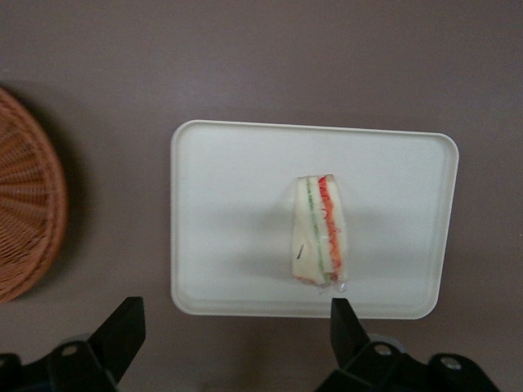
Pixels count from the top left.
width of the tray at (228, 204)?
26.9 cm.

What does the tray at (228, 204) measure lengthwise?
38.6 cm.

